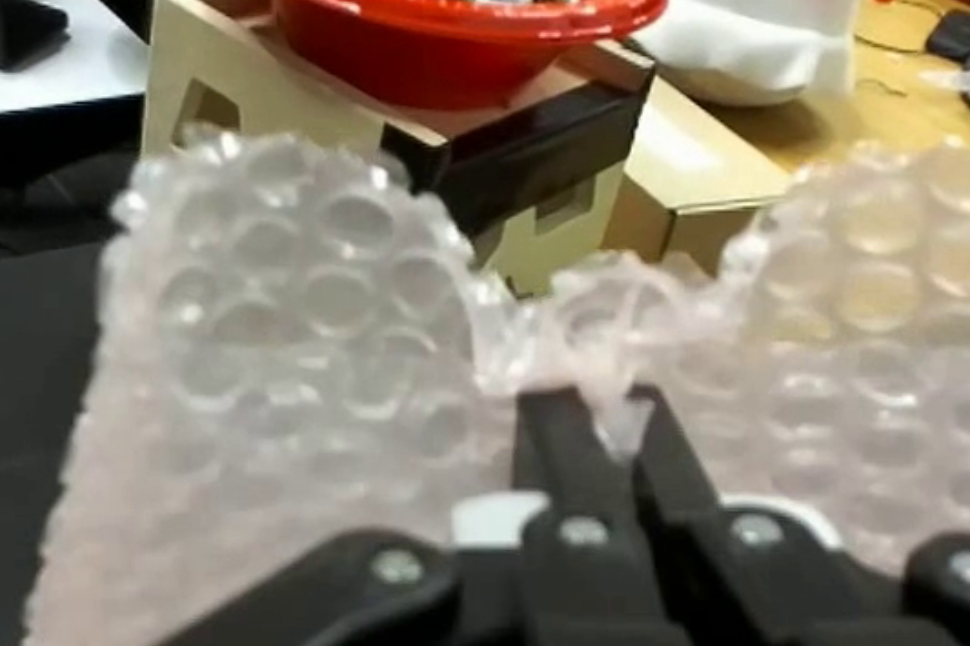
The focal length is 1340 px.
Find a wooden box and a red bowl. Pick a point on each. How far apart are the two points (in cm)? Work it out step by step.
Wooden box: at (525, 161), depth ≈ 48.1 cm
Red bowl: at (435, 51), depth ≈ 44.8 cm
Gap across the image ≈ 4.7 cm
Depth gap = 48.1 − 44.8 = 3.3 cm
Distance = √(gap across the image² + depth gap²) = √(4.7² + 3.3²) = 5.7 cm
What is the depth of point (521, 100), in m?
0.487
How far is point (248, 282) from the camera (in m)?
0.174
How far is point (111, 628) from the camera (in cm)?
17.7
